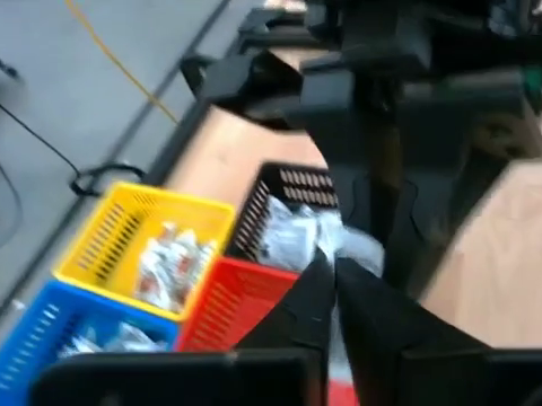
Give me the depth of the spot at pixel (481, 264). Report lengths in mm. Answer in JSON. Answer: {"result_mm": 314}
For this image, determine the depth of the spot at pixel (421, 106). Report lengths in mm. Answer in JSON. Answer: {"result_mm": 94}
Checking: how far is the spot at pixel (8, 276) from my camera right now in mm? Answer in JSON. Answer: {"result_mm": 1502}
